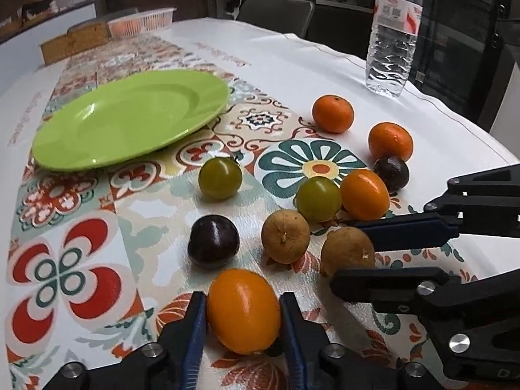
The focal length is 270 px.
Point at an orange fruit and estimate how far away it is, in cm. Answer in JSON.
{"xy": [243, 316], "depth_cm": 10.1}
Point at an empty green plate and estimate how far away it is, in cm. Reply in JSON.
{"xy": [133, 119], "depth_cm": 25.1}
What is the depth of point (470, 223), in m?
0.099
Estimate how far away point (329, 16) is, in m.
1.573
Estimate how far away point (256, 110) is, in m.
0.263
